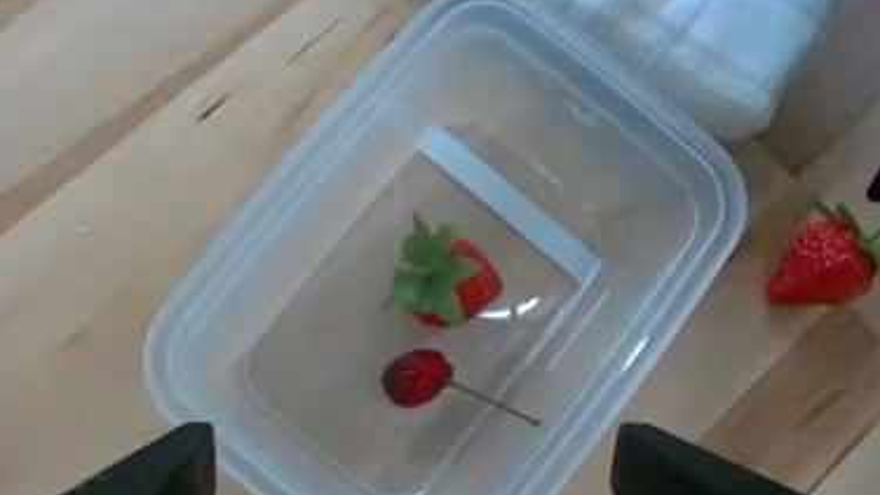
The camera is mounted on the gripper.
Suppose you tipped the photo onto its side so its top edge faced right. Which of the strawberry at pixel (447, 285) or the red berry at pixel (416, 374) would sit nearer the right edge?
the strawberry
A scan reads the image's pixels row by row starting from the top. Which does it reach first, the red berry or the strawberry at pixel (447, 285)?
the strawberry
